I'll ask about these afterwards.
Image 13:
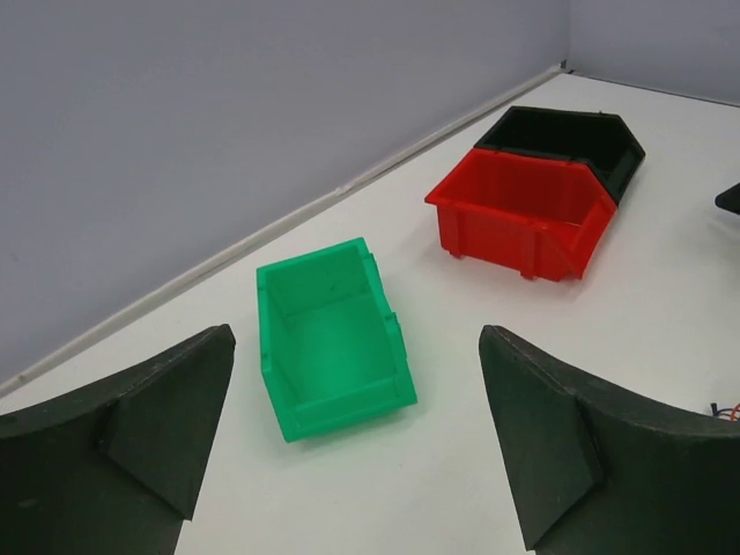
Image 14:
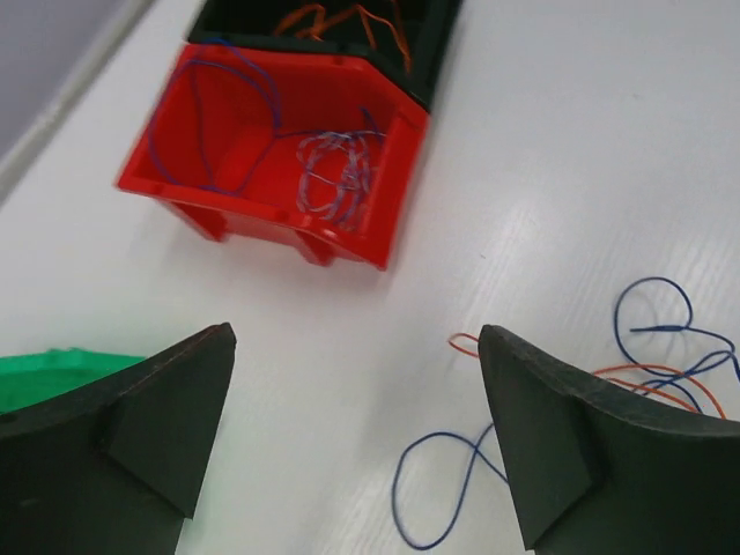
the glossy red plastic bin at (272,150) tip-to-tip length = 0.179 m.
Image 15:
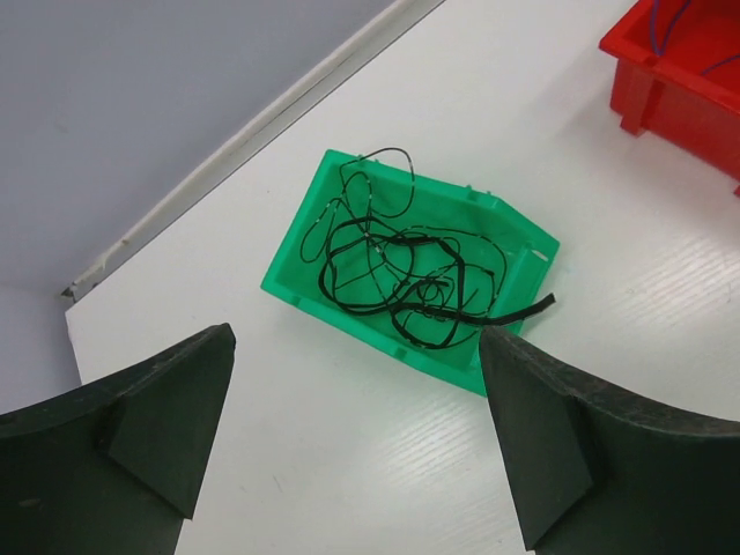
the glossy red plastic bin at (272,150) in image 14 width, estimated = 0.126 m.
